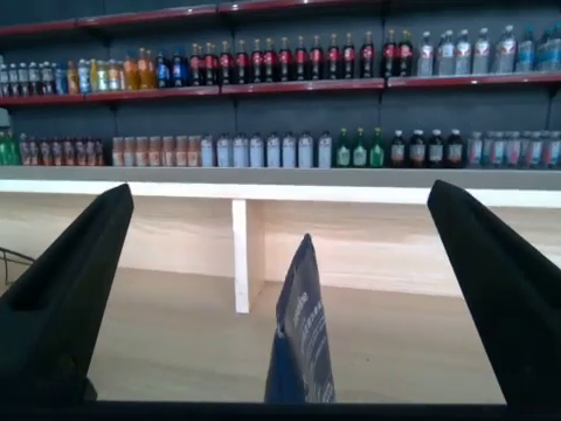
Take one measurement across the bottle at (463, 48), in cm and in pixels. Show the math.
Physical size ≈ 18.4 cm
Endpoints: (463, 29), (463, 74)
Apparent size = 74 − 29 = 45 px
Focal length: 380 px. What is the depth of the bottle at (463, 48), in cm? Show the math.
Depth = focal length × physical size ÷ apparent size = 380 × 18.4 ÷ 45 = 155.4 cm
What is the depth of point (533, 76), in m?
1.498
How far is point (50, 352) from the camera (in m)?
0.072
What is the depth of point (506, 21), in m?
1.571
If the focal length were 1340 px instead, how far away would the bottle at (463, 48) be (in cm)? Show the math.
Depth = focal length × physical size ÷ apparent size = 1340 × 18.4 ÷ 45 = 547.9 cm
